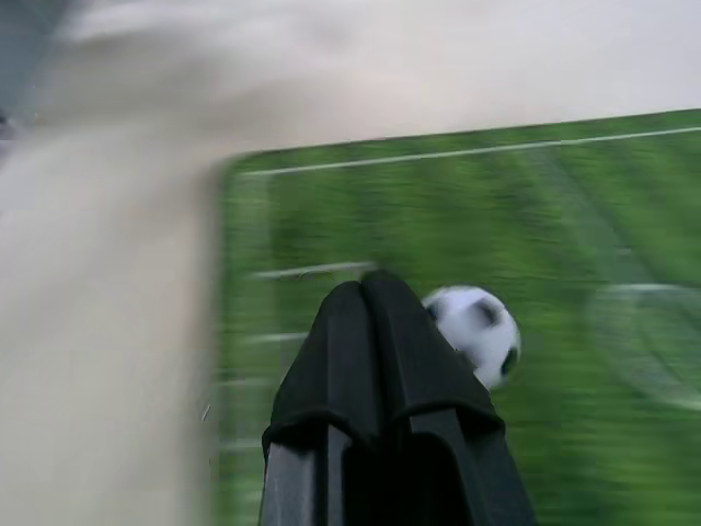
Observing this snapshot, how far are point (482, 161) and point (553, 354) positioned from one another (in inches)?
3.32

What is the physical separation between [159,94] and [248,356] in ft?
0.54

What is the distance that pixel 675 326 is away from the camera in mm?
120

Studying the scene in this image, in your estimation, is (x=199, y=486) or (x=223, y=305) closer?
(x=199, y=486)

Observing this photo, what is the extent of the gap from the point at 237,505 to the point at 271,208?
96 millimetres

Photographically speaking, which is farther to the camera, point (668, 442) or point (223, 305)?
point (223, 305)

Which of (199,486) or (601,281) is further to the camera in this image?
(601,281)

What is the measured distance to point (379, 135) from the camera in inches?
7.32

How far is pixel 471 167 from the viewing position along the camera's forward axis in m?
0.17

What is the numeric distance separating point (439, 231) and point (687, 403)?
0.265 feet

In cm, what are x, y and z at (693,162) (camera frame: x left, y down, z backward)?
(-13.5, -3.9, -16.5)

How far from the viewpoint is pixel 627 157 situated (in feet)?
0.55

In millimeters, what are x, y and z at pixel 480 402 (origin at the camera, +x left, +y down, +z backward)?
(-20, 21, -65)

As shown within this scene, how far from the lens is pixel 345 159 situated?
174 mm

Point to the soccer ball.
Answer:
[477,328]

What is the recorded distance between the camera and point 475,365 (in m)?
0.10

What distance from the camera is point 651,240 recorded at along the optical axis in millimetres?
140

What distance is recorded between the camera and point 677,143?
0.570 ft
